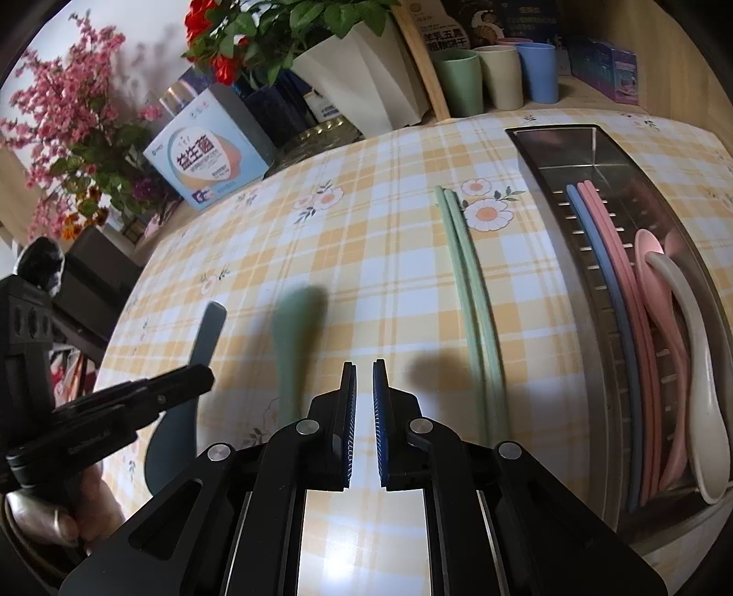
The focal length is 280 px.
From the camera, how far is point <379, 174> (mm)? It's 284 millimeters away.
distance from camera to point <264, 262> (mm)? I'd say 279 millimeters.
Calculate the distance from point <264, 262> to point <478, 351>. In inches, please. Best guess: 8.8 inches.
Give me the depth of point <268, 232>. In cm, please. Depth: 31.2 centimeters.
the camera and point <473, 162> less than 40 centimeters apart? Yes
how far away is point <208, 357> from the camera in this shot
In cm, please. Somewhere near 16.5 centimeters.
